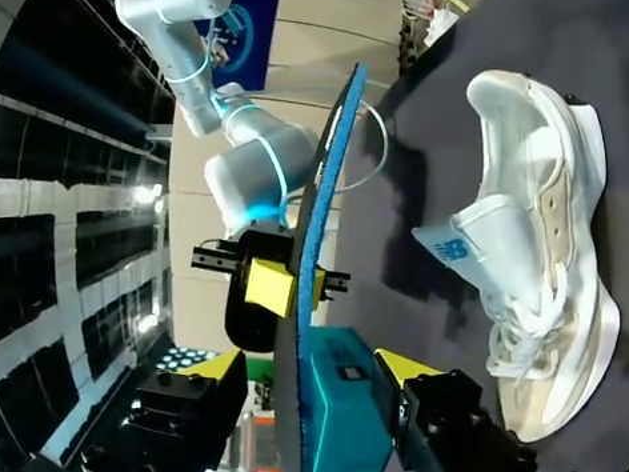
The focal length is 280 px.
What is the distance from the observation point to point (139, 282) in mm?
6593

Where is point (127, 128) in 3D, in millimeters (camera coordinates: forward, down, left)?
(5117, -2522, 4299)

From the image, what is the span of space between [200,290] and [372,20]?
2.950 metres

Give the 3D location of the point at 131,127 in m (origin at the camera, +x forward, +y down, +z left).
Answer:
(5.141, -2.544, 4.194)

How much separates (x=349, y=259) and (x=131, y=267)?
7.323 metres

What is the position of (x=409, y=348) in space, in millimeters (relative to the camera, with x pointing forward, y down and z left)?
(426, 187, -160)

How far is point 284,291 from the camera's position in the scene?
141 mm

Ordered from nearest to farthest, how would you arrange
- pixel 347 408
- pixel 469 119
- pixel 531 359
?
pixel 531 359
pixel 469 119
pixel 347 408

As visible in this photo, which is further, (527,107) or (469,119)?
(469,119)

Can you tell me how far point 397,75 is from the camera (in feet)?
7.039

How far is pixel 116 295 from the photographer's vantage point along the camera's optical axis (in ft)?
18.634

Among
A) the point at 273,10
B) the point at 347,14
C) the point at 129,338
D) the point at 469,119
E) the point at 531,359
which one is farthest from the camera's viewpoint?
the point at 129,338

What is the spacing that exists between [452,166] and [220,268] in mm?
346

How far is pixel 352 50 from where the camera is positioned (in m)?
2.026

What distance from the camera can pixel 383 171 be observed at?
2.116 ft

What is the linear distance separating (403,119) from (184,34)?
47.1 centimetres

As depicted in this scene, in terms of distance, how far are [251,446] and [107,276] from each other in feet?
17.532

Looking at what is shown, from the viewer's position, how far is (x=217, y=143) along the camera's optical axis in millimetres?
2030

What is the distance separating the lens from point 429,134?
0.442m

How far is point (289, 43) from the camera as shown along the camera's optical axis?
1.921m

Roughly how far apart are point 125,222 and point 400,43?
684.9 centimetres

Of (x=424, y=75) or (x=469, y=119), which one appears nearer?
(x=469, y=119)

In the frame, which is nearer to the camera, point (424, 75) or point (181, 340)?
point (424, 75)
